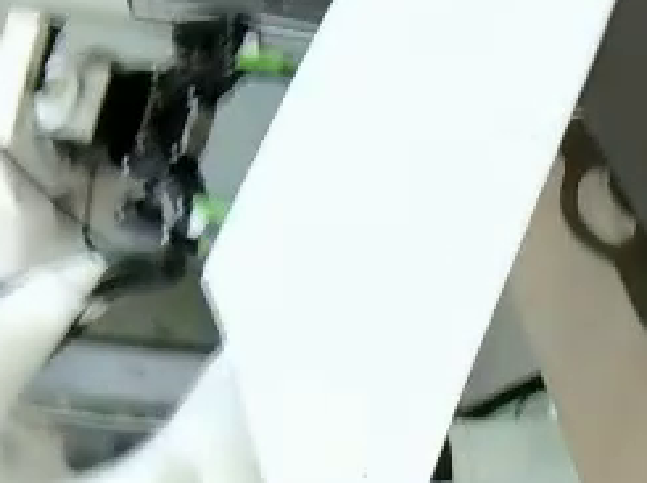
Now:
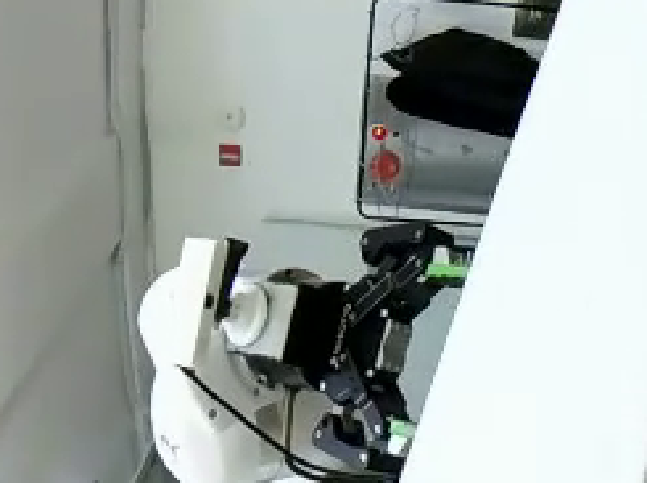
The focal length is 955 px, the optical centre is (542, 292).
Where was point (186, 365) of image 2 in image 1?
[2, 143]
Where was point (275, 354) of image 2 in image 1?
[86, 136]
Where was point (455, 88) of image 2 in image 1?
out of view
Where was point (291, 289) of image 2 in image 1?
[103, 73]
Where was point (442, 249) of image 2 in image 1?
[251, 36]
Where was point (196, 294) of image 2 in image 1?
[17, 72]
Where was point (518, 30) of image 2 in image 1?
out of view
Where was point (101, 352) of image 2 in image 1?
out of view
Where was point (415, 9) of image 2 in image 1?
out of view
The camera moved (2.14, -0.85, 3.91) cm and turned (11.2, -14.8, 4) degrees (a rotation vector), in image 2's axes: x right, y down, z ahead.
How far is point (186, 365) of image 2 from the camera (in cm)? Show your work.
Same point in image 1: (2, 143)
Lens distortion: too large to triangulate
Estimated depth ≈ 58.4 cm
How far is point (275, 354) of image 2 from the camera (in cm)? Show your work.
Same point in image 1: (86, 136)
Lens distortion: too large to triangulate
Estimated depth ≈ 57.1 cm
